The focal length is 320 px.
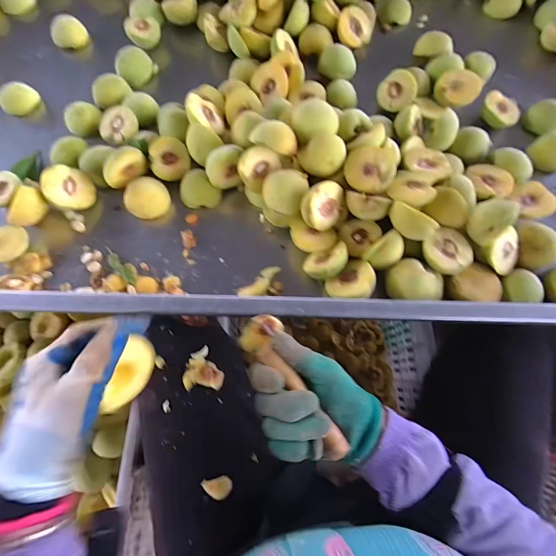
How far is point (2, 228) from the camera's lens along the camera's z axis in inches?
16.00

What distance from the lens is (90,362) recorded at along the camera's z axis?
9.21 inches

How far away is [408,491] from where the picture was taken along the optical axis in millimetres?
277

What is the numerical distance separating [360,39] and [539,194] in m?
0.370

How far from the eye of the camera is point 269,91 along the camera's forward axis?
49.1 cm

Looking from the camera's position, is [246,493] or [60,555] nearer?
[60,555]

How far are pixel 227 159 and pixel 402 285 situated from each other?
0.892 feet

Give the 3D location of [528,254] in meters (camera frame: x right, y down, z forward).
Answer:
(0.340, -0.031, 0.433)

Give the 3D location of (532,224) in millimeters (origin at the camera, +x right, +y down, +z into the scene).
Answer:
(338, -71, 425)

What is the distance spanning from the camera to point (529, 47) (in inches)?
22.01

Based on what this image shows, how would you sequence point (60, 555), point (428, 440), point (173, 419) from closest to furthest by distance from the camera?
1. point (60, 555)
2. point (428, 440)
3. point (173, 419)

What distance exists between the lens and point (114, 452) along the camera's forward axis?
0.467 meters

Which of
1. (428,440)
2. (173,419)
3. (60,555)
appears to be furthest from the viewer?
(173,419)

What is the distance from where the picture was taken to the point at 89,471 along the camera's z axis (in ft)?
1.463

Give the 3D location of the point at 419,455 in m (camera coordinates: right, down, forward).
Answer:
(0.125, 0.157, 0.283)

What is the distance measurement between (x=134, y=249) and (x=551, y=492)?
0.844m

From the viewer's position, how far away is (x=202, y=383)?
37.6 centimetres

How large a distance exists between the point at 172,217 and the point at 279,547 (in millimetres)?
380

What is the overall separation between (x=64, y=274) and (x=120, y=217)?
10.3cm

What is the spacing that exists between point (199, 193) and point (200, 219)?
36mm

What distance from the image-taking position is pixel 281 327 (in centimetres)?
31.0

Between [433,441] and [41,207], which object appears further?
[41,207]

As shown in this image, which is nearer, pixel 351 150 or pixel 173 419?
pixel 173 419
